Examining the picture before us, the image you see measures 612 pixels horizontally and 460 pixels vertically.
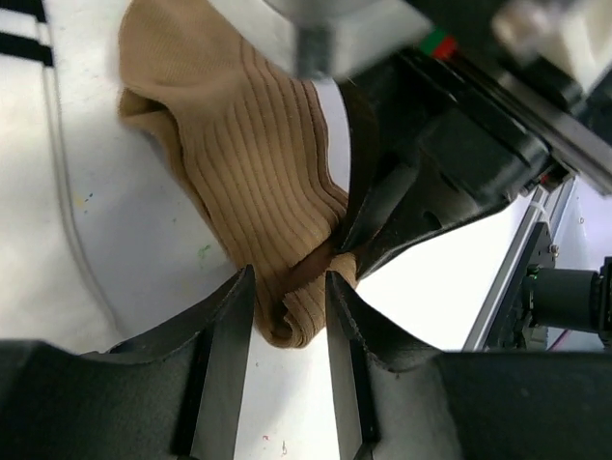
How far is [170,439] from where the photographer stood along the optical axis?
0.215 ft

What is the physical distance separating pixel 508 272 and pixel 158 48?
0.381 m

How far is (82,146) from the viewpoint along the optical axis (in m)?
0.127

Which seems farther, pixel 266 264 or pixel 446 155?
pixel 266 264

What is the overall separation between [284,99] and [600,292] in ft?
1.179

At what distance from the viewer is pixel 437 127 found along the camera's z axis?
0.280 ft

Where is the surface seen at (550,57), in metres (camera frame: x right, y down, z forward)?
(0.045, -0.032, 0.069)

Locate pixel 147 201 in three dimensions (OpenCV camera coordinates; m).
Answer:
(-0.060, -0.011, 0.143)

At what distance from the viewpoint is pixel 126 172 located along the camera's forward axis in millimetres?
138

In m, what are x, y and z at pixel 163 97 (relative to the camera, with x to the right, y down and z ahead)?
(-0.049, -0.046, 0.130)

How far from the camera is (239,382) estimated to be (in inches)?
4.70

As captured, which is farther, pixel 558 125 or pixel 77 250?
pixel 77 250

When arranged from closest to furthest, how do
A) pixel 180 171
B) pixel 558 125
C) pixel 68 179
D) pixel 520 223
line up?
1. pixel 558 125
2. pixel 68 179
3. pixel 180 171
4. pixel 520 223

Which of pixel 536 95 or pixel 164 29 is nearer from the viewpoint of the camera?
pixel 536 95

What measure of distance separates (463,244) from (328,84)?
19.4cm

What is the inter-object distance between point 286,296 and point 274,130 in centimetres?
7.5

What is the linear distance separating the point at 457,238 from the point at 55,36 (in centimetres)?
29.6

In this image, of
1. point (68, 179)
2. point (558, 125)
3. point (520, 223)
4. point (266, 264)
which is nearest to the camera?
point (558, 125)

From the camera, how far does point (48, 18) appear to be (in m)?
0.121

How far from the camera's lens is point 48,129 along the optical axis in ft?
0.386

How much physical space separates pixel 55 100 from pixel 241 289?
85mm

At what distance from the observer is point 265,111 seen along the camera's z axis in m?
0.169

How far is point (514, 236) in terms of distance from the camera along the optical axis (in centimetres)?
41.9
